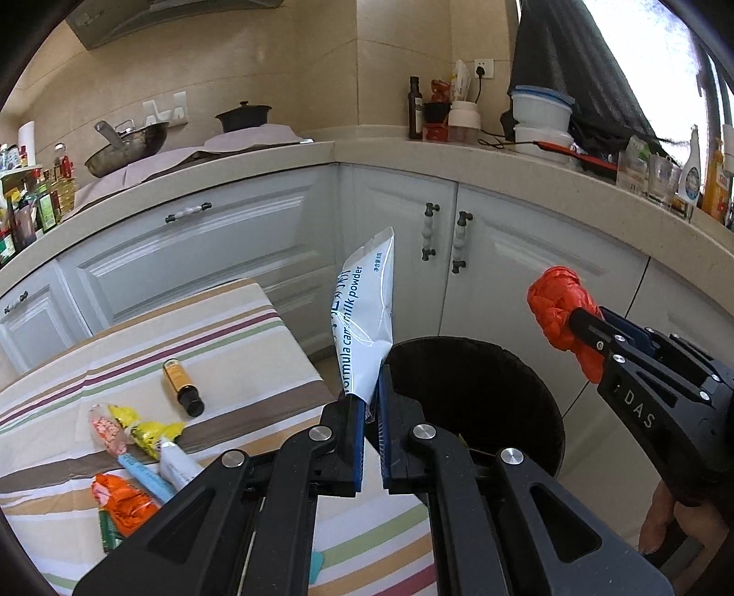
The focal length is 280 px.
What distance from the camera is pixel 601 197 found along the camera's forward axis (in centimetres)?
23.2

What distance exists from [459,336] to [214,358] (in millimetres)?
481

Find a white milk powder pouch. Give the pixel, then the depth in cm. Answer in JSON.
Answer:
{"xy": [364, 321], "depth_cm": 12.5}

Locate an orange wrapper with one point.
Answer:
(122, 507)

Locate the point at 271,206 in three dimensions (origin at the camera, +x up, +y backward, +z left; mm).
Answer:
(260, -661, 257)

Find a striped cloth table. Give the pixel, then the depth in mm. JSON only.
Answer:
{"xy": [220, 330], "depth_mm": 300}

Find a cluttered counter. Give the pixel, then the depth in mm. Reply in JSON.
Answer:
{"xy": [458, 151], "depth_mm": 382}

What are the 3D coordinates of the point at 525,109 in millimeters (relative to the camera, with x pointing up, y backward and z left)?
(529, -524, -412)

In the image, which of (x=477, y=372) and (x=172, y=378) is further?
(x=477, y=372)

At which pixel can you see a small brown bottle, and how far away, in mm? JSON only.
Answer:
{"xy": [183, 388], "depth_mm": 202}

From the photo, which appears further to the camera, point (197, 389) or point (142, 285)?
point (142, 285)

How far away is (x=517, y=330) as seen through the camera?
451mm

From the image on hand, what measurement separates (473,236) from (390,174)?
9.51 inches

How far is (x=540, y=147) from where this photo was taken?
1.710ft

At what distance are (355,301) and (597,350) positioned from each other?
0.454 ft

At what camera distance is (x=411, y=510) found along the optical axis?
14.6 cm

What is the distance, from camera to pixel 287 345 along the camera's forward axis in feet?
0.92

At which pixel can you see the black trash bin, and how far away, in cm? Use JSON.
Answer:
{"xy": [542, 404], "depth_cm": 30.2}

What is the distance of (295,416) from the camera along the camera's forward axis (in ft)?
0.69

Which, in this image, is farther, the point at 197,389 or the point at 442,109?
the point at 442,109

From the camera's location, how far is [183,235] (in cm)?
55.1

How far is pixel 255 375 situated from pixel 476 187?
1.391ft

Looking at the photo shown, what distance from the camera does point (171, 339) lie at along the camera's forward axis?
285 millimetres
